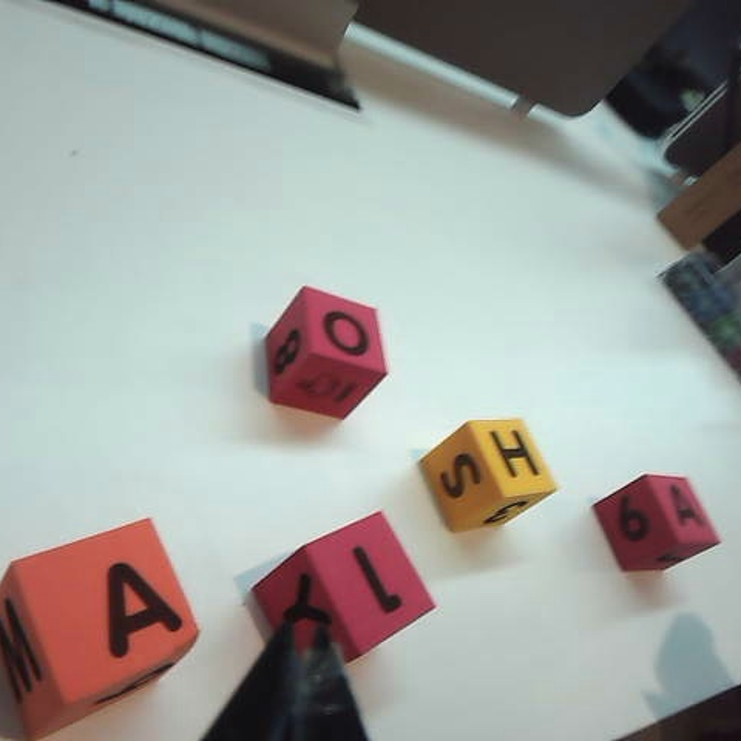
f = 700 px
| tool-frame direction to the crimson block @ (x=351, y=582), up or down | down |
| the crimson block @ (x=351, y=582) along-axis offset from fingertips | 15 centimetres |
